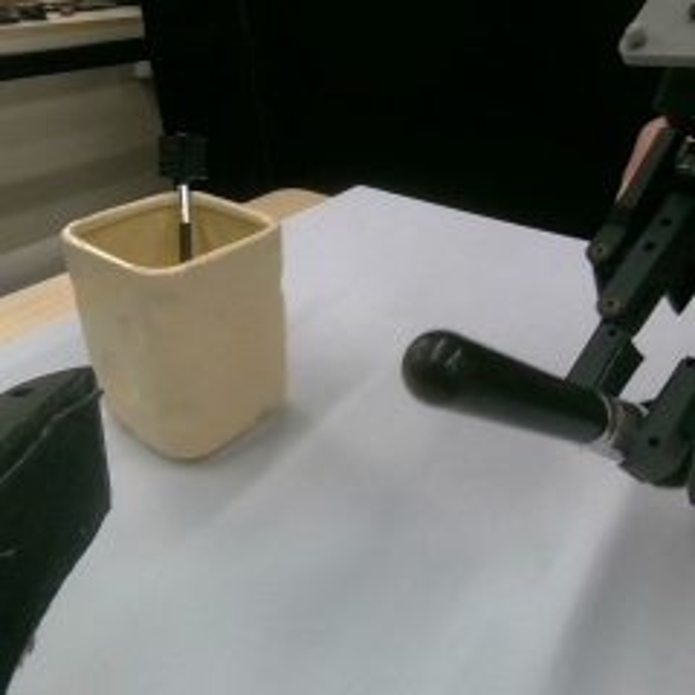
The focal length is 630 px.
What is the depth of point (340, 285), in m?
0.483
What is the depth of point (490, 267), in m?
0.513
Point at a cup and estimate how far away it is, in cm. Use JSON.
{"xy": [178, 334], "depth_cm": 26.9}
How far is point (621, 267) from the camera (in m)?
0.218
